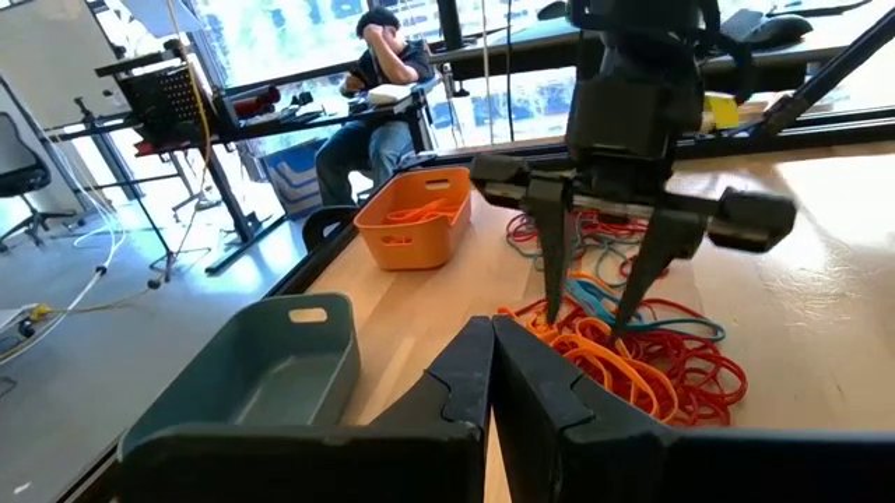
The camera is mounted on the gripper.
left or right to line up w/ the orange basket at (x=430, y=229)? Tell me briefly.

The answer is left.

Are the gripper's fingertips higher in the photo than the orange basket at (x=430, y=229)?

No.

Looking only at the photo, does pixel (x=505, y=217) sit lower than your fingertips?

No.

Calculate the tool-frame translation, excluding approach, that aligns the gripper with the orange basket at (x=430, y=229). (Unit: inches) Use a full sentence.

Move the gripper 1 inch to the left and 3 inches down.

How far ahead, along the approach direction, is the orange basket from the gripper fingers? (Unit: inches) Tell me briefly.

Roughly 13 inches ahead of the tips.

